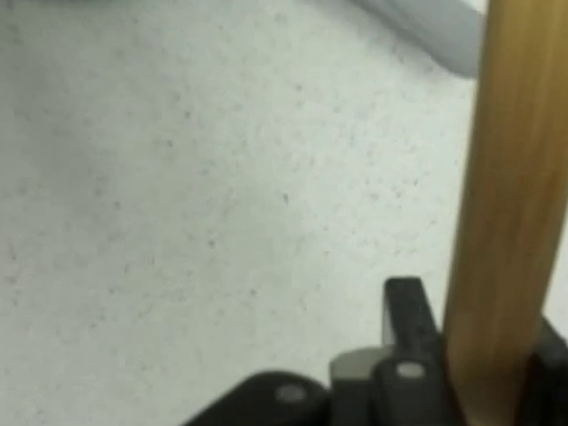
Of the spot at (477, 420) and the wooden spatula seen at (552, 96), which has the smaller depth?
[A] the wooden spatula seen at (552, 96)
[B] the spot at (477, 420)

A

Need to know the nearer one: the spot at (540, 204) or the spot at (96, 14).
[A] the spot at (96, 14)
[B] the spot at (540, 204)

B

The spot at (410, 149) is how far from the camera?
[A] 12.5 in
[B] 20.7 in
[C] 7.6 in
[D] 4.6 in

A

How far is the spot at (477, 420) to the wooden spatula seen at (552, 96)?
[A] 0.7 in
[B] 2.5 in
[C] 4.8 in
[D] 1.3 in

B

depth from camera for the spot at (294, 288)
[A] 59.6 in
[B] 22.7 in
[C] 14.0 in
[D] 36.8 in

C

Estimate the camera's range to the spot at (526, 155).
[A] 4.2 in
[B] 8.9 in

A

